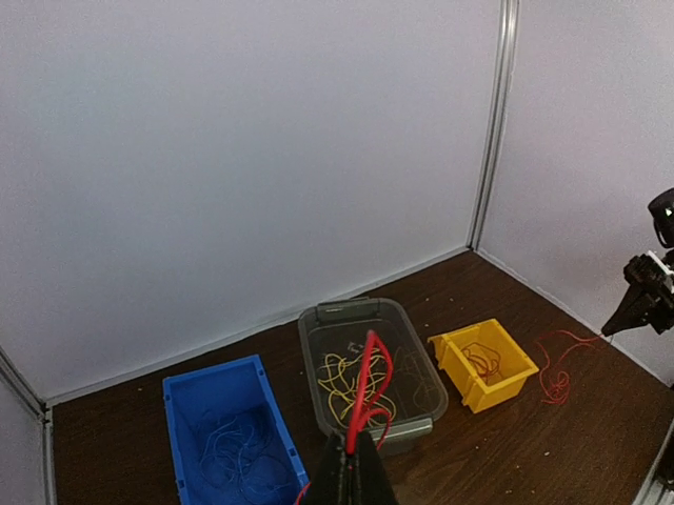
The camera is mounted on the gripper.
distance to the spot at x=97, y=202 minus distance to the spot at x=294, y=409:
-0.110 meters
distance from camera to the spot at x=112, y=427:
0.482 meters
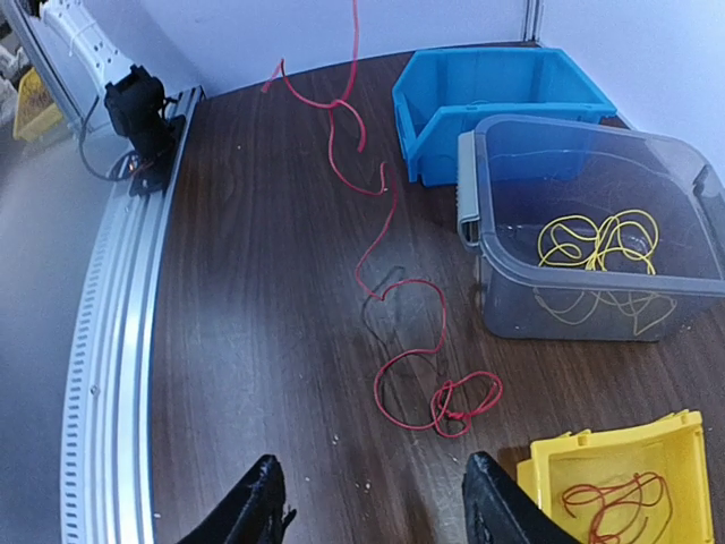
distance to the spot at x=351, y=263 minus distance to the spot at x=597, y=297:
0.158 meters
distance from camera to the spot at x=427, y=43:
0.686 meters
